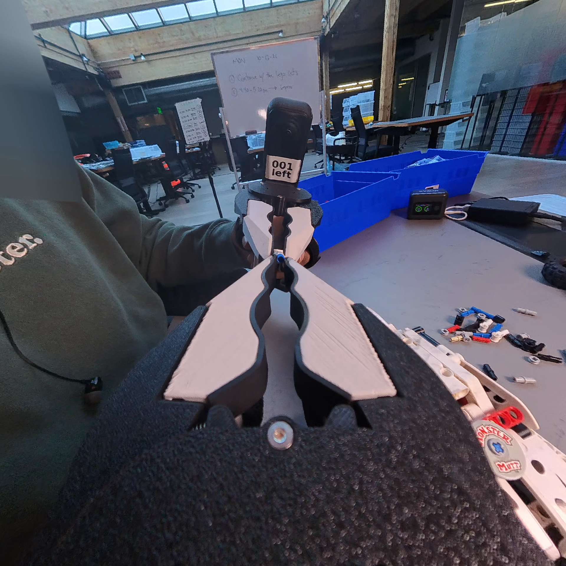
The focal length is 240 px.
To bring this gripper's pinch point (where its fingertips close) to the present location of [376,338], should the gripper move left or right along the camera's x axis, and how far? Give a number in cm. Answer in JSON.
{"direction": "right", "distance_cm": 3.2}

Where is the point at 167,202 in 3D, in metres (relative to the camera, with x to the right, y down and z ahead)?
(-2.338, -1.628, 4.812)

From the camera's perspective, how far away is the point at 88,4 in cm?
367.1

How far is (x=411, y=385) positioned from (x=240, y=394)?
0.158 feet

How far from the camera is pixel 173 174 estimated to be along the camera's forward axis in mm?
4349

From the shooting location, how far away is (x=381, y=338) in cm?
8.1

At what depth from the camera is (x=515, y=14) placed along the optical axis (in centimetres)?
349.4

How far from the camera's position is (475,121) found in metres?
4.610

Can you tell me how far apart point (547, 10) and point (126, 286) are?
19.316 ft

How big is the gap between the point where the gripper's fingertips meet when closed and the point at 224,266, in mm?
243

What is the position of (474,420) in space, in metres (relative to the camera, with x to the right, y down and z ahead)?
(0.104, 0.075, 0.130)

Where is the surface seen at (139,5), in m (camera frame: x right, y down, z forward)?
(-2.279, -4.414, 3.773)

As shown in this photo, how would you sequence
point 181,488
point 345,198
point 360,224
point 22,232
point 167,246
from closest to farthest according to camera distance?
point 181,488, point 22,232, point 167,246, point 345,198, point 360,224

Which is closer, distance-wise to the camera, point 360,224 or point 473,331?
point 473,331

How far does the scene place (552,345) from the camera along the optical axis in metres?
0.244

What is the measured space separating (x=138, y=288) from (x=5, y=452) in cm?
20.4

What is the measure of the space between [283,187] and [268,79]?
243.9cm

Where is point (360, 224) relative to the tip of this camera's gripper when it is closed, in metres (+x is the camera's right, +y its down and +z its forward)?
(0.177, -0.118, 0.387)

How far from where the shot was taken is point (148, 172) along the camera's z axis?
428.8 centimetres

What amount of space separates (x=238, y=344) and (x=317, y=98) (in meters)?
2.741

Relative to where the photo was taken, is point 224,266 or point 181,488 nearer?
point 181,488

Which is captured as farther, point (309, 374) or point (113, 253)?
point (113, 253)

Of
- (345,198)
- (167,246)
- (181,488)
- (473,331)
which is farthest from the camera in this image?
(345,198)

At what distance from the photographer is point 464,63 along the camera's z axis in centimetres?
443.1

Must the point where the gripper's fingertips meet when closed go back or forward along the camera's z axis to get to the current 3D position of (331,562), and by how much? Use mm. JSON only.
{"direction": "back", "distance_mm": 116}

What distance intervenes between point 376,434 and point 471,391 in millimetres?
124

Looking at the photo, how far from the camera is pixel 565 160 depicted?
324.6cm
